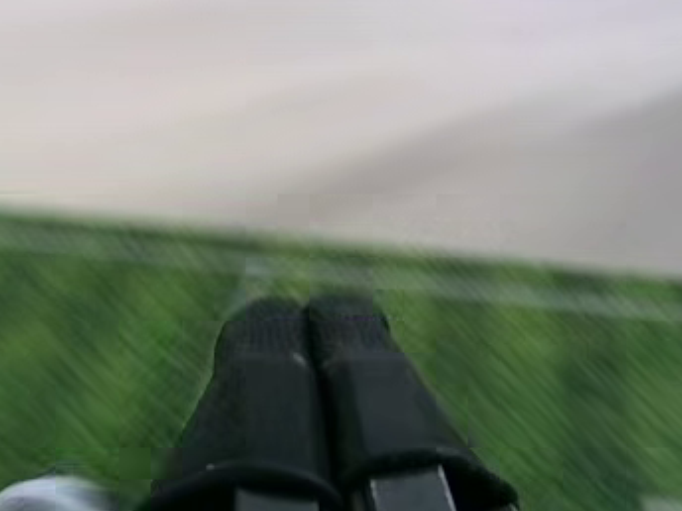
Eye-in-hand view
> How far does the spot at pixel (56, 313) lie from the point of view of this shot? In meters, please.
Around 0.166 m.
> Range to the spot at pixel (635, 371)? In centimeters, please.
Around 15.2 cm.
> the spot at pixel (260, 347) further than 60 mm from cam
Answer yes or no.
Yes.
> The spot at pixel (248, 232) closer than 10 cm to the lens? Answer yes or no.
No.
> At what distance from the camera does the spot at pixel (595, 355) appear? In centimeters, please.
Around 15.6 cm.
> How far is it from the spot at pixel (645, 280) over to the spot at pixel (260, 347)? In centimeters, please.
Around 12.3 cm.
